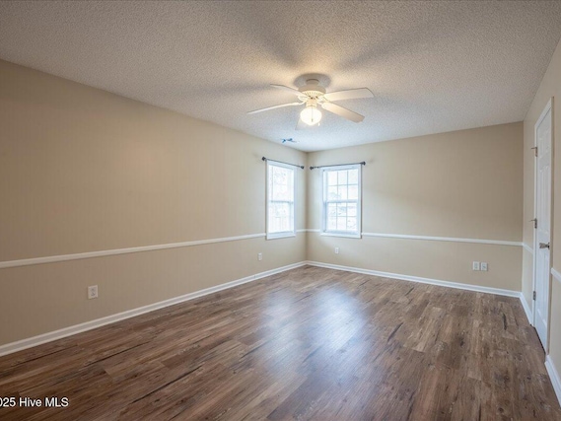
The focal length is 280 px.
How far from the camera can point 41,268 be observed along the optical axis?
2.70 m

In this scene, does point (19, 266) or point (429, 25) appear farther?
point (19, 266)

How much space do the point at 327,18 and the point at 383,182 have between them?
367cm

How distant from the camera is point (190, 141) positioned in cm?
390

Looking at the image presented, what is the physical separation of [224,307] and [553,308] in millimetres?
3216

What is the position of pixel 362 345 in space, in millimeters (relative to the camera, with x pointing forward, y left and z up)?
(2541, -757, -1242)

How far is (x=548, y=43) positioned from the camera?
1.98 m

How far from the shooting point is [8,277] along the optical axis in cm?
254

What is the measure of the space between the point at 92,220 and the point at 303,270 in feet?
11.9

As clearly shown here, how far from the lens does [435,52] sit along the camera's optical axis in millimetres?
2148

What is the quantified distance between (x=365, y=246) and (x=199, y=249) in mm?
3018

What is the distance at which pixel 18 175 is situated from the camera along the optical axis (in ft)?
8.45

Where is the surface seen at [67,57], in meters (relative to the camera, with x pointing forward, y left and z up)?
(2.42, 1.76, 1.27)

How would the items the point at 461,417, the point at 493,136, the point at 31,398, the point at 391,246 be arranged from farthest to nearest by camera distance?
1. the point at 391,246
2. the point at 493,136
3. the point at 31,398
4. the point at 461,417

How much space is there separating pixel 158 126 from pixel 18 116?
1.27m

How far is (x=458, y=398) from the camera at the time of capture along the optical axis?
1815mm

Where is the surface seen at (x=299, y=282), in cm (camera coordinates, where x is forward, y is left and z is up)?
(466, -32, -120)

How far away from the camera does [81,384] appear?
2.09m

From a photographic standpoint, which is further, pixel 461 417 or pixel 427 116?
pixel 427 116

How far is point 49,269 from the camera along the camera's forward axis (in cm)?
275

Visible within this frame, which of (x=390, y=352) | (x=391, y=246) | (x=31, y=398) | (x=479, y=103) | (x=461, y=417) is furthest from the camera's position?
(x=391, y=246)

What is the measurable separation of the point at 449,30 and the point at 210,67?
6.16 ft

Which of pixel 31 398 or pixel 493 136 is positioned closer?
pixel 31 398
